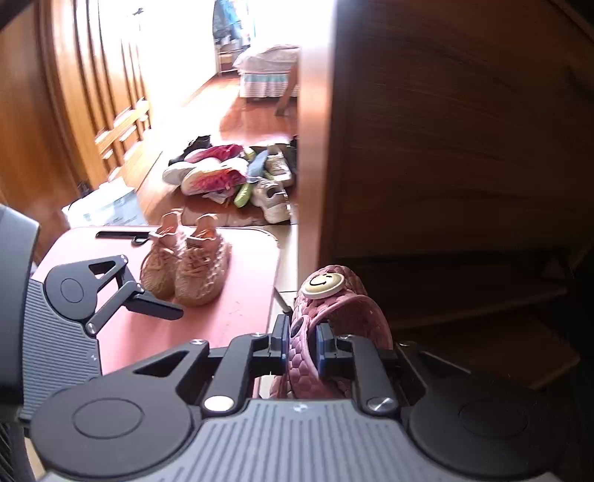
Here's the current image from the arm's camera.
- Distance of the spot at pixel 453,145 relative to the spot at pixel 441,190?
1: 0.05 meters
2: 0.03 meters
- 1
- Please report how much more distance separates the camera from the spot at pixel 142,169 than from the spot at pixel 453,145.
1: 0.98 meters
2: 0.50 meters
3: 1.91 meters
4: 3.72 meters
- 1
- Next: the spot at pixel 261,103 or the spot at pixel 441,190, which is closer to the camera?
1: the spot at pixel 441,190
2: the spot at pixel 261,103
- 1
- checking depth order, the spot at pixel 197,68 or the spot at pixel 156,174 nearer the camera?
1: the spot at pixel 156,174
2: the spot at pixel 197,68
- 1
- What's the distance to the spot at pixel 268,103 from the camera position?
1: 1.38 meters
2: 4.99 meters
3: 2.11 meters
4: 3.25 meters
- 3
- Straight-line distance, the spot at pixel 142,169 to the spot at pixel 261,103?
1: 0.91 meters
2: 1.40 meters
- 2
